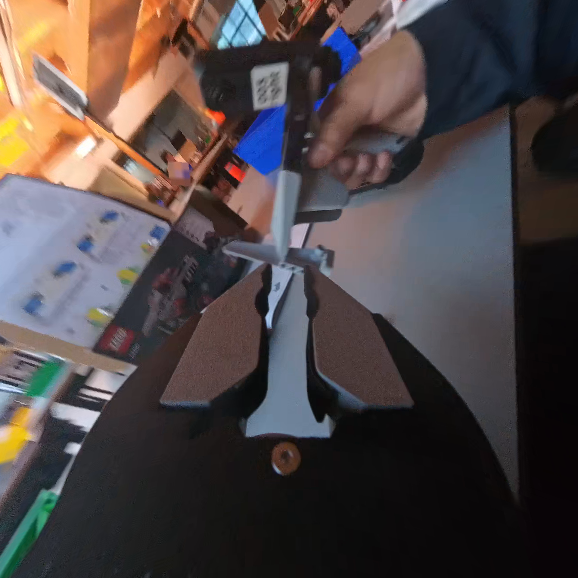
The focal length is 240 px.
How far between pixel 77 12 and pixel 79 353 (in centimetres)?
581.0

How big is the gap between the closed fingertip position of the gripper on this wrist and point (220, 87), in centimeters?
17.6

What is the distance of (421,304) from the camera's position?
187 mm

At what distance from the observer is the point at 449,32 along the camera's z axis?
0.568ft

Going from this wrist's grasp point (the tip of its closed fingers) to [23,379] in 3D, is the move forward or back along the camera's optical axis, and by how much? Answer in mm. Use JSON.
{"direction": "forward", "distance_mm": 1560}

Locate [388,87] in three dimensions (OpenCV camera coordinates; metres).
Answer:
(0.074, -0.150, 0.180)

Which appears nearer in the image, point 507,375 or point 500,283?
point 507,375

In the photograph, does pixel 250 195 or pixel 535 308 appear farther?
pixel 250 195

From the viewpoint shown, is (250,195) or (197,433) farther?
(250,195)

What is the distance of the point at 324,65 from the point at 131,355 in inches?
15.00

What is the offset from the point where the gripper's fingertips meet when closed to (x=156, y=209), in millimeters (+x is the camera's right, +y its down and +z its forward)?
(-294, -160, 384)

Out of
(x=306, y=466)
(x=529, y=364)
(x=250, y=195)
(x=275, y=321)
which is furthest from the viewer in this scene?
(x=250, y=195)

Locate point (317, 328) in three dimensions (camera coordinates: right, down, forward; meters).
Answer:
(0.010, 0.014, 0.088)

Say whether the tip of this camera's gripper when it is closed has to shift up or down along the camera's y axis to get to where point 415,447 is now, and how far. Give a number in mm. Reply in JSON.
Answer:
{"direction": "down", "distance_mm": 51}

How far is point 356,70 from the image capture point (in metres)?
0.186

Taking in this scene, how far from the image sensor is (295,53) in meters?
0.201

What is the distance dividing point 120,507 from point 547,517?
16.3cm

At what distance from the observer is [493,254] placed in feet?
0.554

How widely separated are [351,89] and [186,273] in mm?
317

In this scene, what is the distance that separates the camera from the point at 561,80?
0.185m

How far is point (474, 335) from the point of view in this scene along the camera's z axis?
153 mm

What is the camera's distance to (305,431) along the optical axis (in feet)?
0.658

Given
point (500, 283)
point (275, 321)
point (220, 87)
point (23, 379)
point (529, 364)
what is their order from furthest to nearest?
point (23, 379)
point (275, 321)
point (220, 87)
point (500, 283)
point (529, 364)

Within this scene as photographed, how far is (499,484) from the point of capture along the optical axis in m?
0.049

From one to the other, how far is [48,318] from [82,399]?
1.659 meters

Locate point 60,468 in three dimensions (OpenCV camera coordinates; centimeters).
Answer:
(-142.3, 111.8, 150.9)

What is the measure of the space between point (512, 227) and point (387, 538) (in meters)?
0.208
